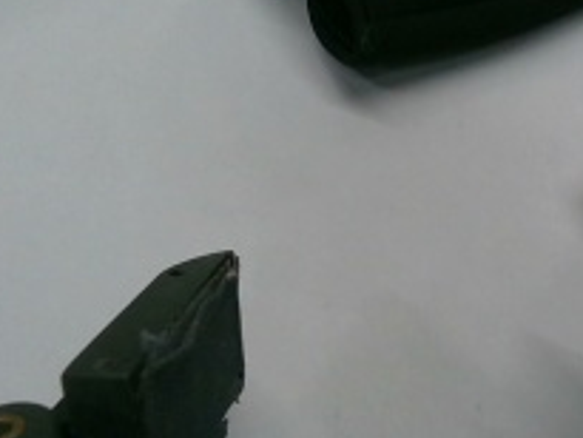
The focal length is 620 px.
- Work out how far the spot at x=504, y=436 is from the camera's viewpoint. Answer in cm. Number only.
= 11.0
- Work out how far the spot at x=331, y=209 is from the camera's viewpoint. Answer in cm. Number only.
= 14.7
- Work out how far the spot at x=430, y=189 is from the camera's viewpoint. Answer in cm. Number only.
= 14.5
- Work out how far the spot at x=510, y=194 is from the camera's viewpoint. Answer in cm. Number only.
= 14.0
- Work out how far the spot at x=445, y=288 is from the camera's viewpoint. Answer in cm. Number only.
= 13.0
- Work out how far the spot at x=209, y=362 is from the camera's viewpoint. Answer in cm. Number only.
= 8.3
